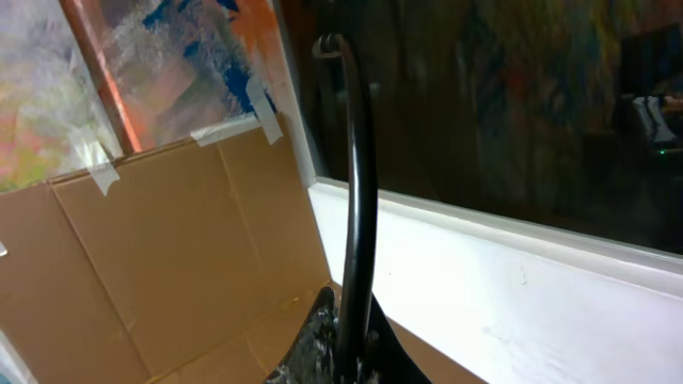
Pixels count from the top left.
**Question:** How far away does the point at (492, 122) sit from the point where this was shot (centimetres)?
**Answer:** about 77.7 centimetres

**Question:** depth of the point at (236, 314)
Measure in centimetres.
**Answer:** about 108.7 centimetres

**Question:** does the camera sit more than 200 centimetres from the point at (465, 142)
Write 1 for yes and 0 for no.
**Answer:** 0

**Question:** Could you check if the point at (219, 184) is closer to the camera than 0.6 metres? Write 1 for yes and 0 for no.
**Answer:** 0

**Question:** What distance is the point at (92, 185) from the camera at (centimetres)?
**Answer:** about 86.4 centimetres

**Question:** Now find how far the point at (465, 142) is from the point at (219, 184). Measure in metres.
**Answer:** about 0.684 metres

